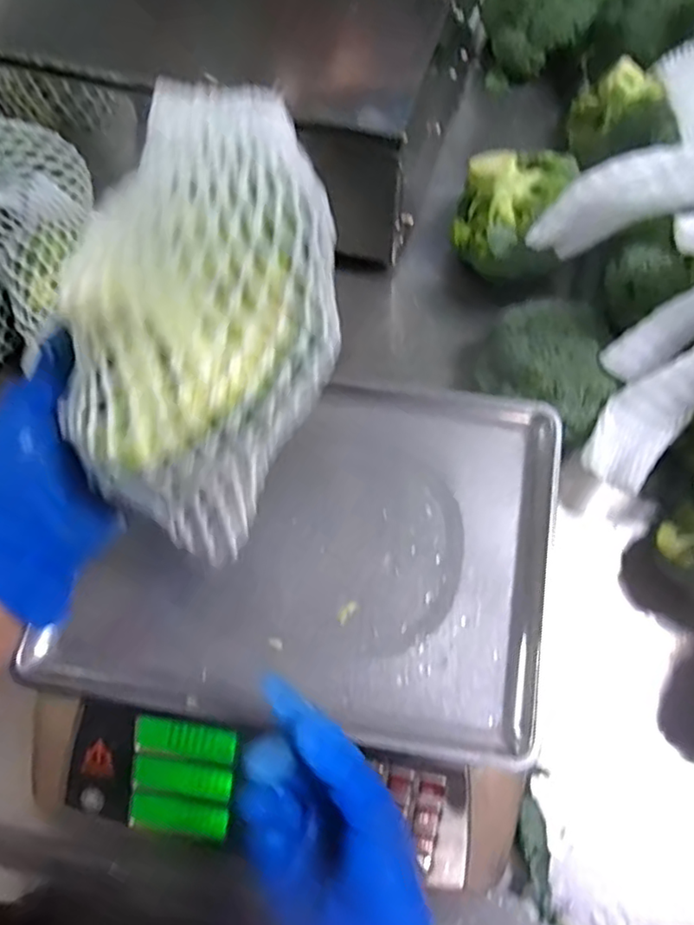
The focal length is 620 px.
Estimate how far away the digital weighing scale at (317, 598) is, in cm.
45.3
